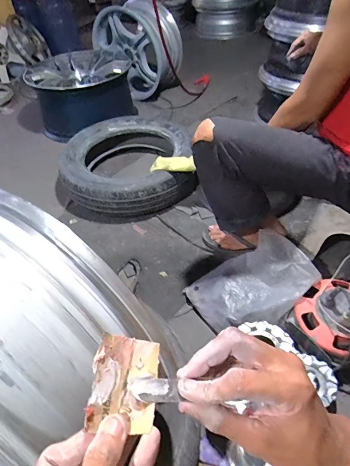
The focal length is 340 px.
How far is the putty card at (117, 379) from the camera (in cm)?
26.0
